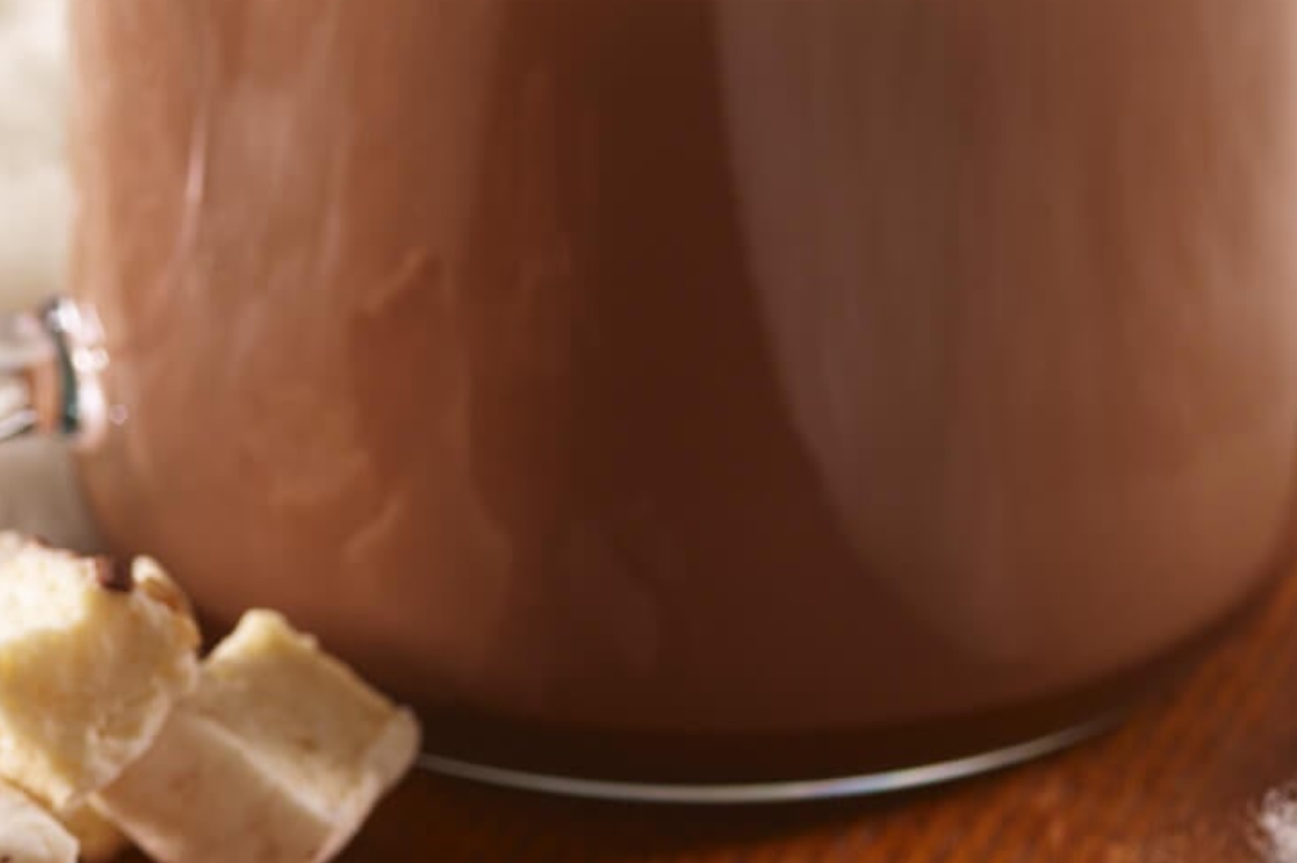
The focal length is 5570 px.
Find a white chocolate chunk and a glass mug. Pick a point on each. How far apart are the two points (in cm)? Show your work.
White chocolate chunk: pixel (263, 763), depth: about 33.1 cm
Glass mug: pixel (621, 18), depth: about 32.0 cm
Difference across the image: about 4.9 cm
Depth difference = 33.1 - 32.0 = 1.1 cm
Distance = sqrt(difference across the image^2 + depth difference^2) = sqrt(4.9^2 + 1.1^2) = 5.0 cm
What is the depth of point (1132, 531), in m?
0.35
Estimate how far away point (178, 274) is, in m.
0.34
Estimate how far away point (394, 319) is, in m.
0.33
